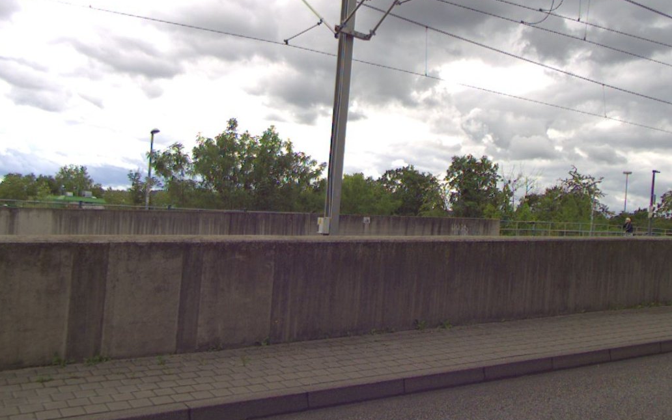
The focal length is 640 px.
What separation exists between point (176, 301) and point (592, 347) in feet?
15.0

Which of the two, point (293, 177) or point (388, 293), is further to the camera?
point (293, 177)

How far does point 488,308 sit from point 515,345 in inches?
61.0

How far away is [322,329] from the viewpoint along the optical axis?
690 cm

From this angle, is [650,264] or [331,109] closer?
[650,264]

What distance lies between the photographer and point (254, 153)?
2821 cm

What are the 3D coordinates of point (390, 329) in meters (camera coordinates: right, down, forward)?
(0.61, 1.29, 7.28)

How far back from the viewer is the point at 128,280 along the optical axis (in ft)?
18.4

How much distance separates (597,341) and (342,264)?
2984 millimetres

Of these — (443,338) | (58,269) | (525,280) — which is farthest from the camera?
(525,280)

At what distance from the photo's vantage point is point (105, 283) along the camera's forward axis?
5.48 meters

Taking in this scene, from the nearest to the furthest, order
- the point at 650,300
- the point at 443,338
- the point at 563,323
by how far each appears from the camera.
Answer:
the point at 443,338 → the point at 563,323 → the point at 650,300

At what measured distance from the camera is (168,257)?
5.84 meters

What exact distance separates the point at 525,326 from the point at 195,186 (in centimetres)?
2437

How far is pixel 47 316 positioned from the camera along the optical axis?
5.21 m

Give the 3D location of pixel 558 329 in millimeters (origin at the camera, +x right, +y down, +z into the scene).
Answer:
(2637, 1370, 7838)

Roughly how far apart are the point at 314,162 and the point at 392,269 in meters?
25.8

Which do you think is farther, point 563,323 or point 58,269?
point 563,323

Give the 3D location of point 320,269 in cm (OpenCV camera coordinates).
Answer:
(-18, 61, 684)

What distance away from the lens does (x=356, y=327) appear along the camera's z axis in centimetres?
715

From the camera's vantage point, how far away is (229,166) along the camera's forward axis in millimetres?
28344

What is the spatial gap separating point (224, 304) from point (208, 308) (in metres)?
0.18

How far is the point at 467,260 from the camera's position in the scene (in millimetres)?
8211
